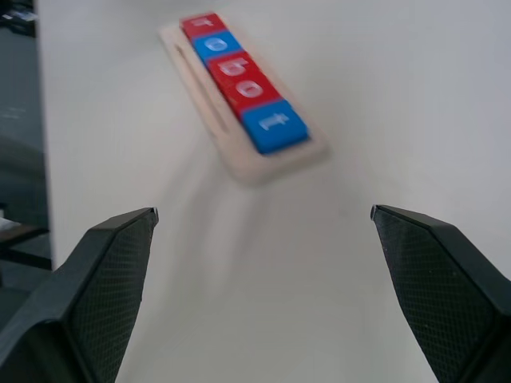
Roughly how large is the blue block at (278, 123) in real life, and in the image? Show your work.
Actual size ≈ 3.4 cm
Endpoints: (250, 135), (298, 116)
Size in the image = √((298 - 250)² + (135 - 116)²) = 52 px
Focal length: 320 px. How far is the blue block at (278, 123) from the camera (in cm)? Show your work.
Depth = focal length × actual size / size in the image = 320 × 3.4 / 52 = 20.9 cm
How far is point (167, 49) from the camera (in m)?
0.28
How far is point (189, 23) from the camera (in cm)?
29.0
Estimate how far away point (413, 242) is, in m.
0.08
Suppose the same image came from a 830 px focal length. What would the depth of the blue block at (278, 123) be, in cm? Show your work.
Depth = focal length × actual size / size in the image = 830 × 3.4 / 52 = 54.3 cm
